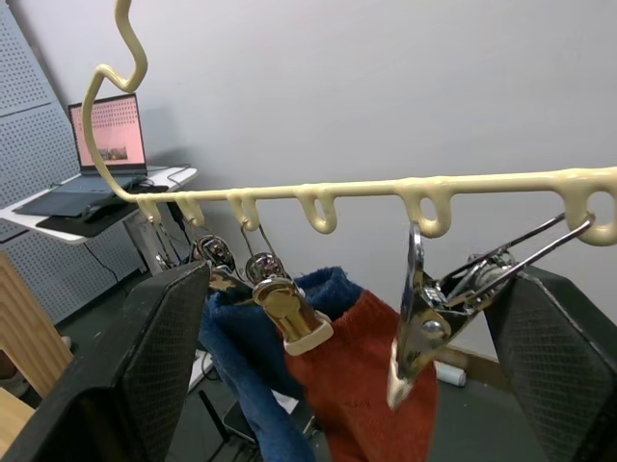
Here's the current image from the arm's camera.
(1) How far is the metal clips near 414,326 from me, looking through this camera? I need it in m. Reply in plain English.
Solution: It's 0.094 m away.
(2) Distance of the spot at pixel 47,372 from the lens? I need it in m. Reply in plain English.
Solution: Approximately 0.411 m.
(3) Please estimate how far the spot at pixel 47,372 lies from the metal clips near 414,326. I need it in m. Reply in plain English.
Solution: My estimate is 0.468 m.
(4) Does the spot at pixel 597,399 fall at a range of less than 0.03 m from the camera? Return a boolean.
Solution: false
